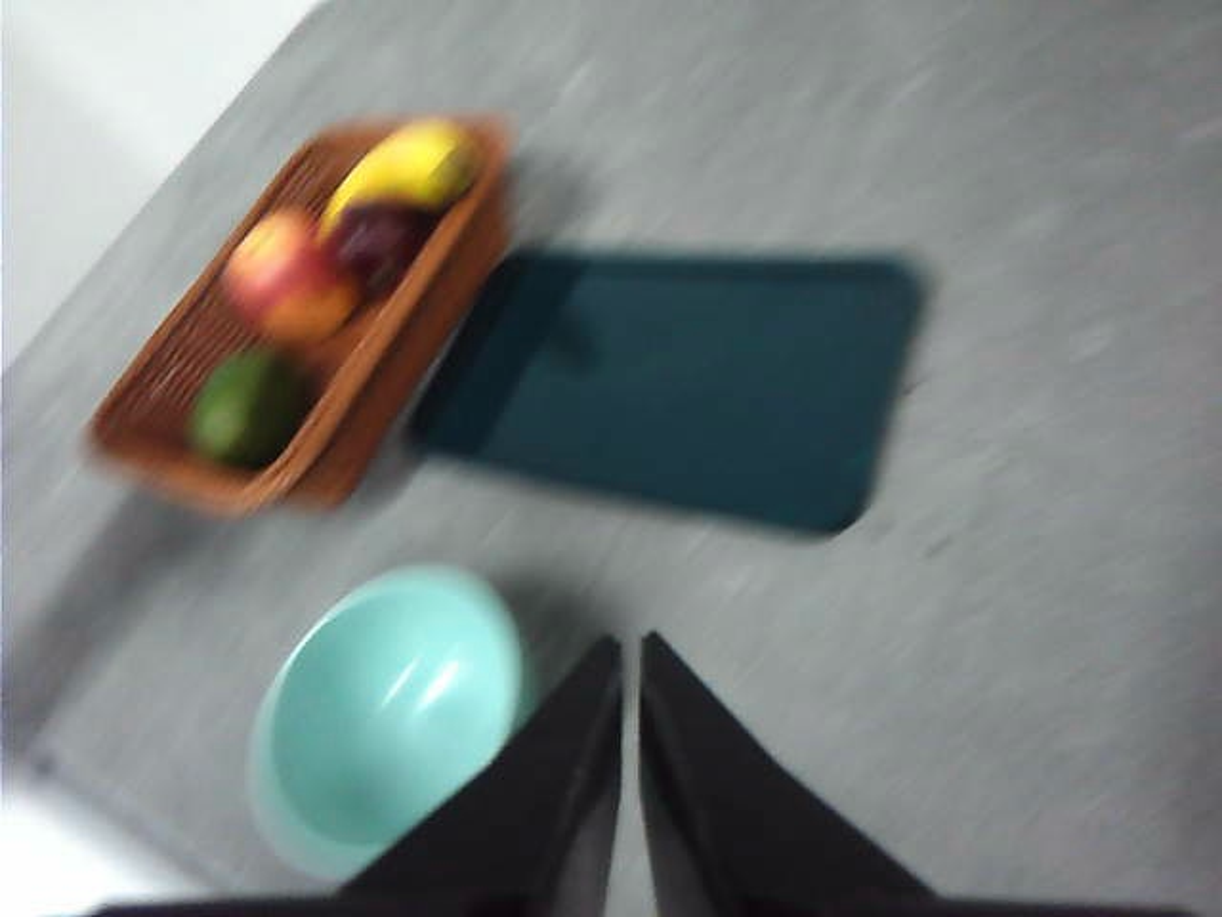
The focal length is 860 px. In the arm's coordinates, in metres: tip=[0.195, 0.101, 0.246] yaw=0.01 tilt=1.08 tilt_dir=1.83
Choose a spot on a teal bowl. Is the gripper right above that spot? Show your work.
Teal bowl: pixel (396, 698)
Going straight down, the gripper lands: below the image
Error right in the image ≈ -0.208 m
Error up in the image ≈ 0.102 m
Image right, in the arm's axes = (cos(yaw), sin(yaw)) = (cos(0.01), sin(0.01)) = (1.000, 0.010)
Image up, in the arm's axes = (-sin(yaw), cos(yaw)) = (-0.010, 1.000)
Move = error right × image right + error up × image up = -0.208 × (1.000, 0.010) + 0.102 × (-0.010, 1.000) = (-0.209, 0.100) m
New position = tip + move = (0.195, 0.101) + (-0.209, 0.100) = (-0.014, 0.201) m
Distance to move = √((-0.209)² + 0.100²) = 0.232 m
Lined up (within 0.02 m)? 0.232 ≥ 0.02, so no
